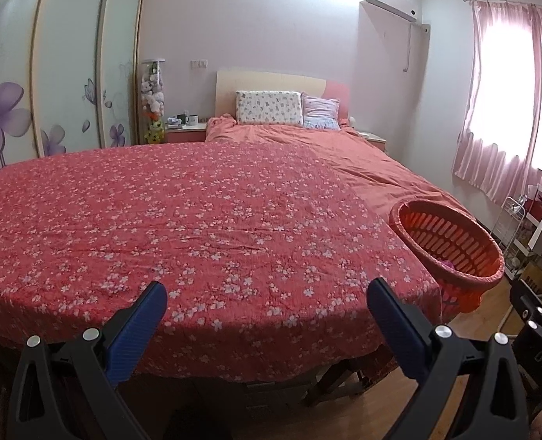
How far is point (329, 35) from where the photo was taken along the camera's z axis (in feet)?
6.947

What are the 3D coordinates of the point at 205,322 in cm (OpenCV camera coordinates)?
(-5.7, 9.0, 19.2)

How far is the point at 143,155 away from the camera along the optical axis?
54.6 centimetres

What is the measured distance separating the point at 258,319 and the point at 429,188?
4.882 ft

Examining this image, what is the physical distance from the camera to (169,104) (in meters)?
2.239

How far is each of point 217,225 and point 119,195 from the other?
205mm

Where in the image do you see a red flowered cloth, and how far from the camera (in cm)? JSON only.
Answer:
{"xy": [191, 224], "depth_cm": 31.4}

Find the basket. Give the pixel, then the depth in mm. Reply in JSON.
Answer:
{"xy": [449, 240], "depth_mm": 486}

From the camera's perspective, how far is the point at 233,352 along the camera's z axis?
0.204 metres

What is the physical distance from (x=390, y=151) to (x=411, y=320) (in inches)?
140.25

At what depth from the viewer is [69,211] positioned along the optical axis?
0.301 meters

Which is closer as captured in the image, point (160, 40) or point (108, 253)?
point (108, 253)

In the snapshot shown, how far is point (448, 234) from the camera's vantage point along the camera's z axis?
48.6 centimetres

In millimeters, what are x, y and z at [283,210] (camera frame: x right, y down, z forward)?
(19, -15, 368)

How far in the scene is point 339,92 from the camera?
244.9cm

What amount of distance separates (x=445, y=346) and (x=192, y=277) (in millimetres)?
227

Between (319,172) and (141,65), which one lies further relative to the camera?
(141,65)

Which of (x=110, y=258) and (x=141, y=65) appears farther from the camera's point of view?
(x=141, y=65)

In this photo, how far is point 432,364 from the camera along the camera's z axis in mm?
51
